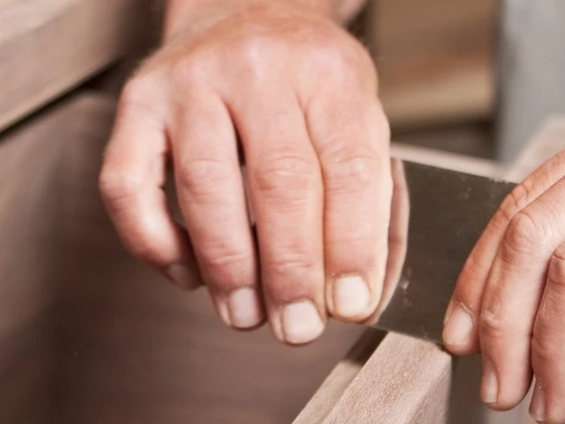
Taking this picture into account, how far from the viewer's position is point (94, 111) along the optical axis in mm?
910

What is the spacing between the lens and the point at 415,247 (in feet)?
2.22

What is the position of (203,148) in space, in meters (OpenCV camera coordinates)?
(-0.04, -0.03, 0.67)

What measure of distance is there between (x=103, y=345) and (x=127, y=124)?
0.30 meters

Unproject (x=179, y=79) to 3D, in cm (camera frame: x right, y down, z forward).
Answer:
(-5, -6, 70)

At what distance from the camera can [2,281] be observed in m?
0.90

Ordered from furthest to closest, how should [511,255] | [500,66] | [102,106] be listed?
1. [500,66]
2. [102,106]
3. [511,255]

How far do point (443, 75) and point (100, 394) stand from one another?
1422 mm

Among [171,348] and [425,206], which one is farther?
[171,348]

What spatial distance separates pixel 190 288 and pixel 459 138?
171cm

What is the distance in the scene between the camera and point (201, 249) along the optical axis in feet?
2.20

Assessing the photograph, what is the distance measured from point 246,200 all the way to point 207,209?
2cm

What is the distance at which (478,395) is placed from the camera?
67 centimetres

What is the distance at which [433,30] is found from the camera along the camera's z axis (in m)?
2.37

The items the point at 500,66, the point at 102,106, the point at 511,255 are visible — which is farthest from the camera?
the point at 500,66

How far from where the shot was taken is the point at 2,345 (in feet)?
3.02

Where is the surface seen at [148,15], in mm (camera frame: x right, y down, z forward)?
(-86, -126, 958)

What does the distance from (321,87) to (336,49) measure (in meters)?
0.03

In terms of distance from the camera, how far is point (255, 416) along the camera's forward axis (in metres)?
0.94

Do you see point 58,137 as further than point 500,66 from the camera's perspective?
No

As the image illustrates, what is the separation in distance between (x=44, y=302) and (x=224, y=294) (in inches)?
12.0

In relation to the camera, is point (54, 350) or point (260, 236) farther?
point (54, 350)

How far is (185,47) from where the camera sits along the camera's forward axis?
72 cm
